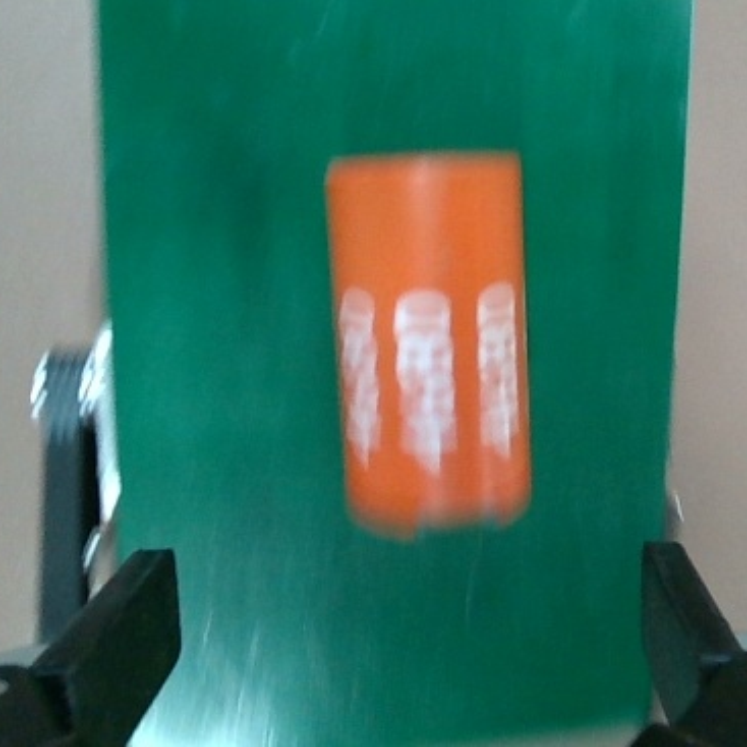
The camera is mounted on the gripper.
> side-to-side offset of the orange cylinder near (428,369) from fingertips
Right 0.002 metres.
> Distance from the jaw tips to the orange cylinder near (428,369) along the approach axis?
Roughly 0.015 metres.
> Relative to the claw's center line in the wrist camera, how far up or down is the orange cylinder near (428,369)?
Up 0.038 metres.
